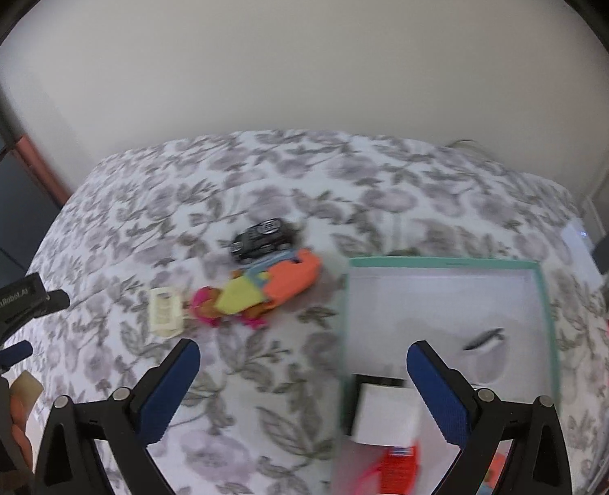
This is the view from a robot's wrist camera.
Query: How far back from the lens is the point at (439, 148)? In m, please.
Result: That's 0.350 meters.
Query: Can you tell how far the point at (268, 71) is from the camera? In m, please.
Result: It's roughly 0.360 meters from the lens.
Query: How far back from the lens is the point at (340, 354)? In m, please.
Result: That's 0.208 meters.
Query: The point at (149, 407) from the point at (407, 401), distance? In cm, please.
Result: approx 14.6 centimeters
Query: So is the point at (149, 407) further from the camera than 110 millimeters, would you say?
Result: No
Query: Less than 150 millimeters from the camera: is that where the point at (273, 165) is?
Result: No
